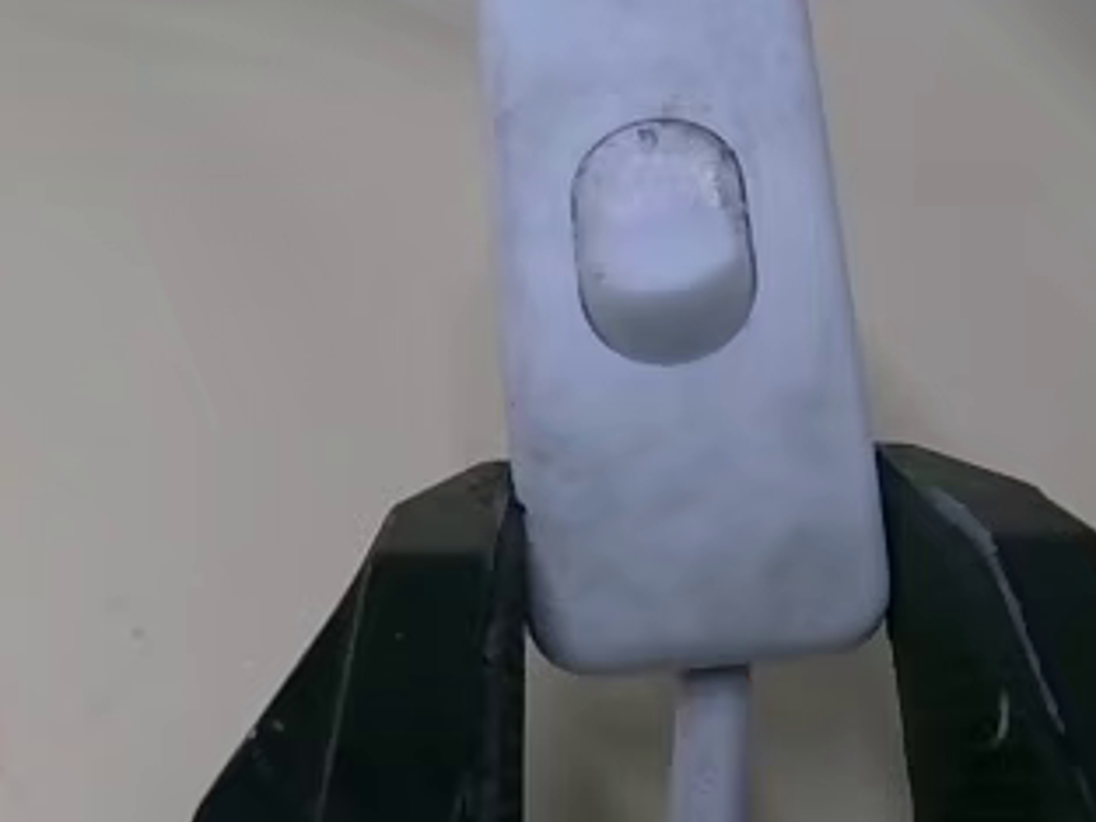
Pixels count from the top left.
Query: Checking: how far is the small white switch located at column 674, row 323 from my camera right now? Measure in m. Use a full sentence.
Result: The small white switch located at column 674, row 323 has a depth from the camera of 0.09 meters.
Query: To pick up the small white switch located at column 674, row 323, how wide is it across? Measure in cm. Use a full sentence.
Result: For the small white switch located at column 674, row 323, the width is 1 centimeter.
